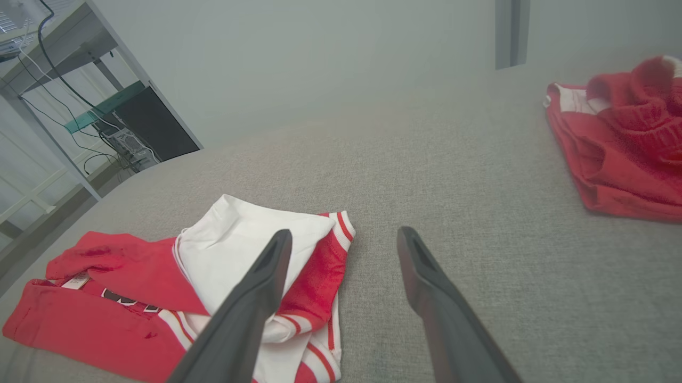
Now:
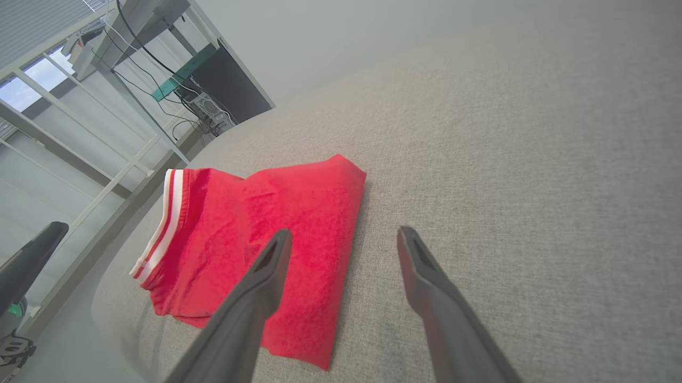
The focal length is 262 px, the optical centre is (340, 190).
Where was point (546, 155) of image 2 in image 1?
[370, 199]
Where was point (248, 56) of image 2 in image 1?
[176, 99]
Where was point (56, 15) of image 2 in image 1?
out of view
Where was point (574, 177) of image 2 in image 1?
[380, 213]
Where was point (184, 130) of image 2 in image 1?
[98, 164]
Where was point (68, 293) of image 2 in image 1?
out of view
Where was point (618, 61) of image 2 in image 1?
[424, 139]
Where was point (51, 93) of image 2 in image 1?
out of view
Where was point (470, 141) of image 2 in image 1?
[331, 188]
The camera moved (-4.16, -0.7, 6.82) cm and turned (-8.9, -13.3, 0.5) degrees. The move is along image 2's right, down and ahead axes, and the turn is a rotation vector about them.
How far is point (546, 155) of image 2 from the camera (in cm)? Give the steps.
In image 1: (370, 199)
Lens distortion: small
Without the rotation = (370, 199) rotated by (8.9, 13.3, -0.5) degrees = (435, 157)
Parallax in x = 435 - 546 = -111 px
Pixels from centre = 435 - 340 = 95 px
Depth = (focal length * move right - pixels from centre * move ahead) / parallax = (262 * (-4.16) - 95 * 6.82) / (-111) = (-1089.92 - 647.9) / (-111) = -1737.82 / (-111) = 15.7 cm
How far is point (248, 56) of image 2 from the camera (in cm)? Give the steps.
In image 1: (176, 99)
Lens distortion: small
Without the rotation = (176, 99) rotated by (8.9, 13.3, -0.5) degrees = (243, 65)
Parallax in y = 65 - 56 = 9 px, too small to triangulate
Depth ~ 74.6 cm
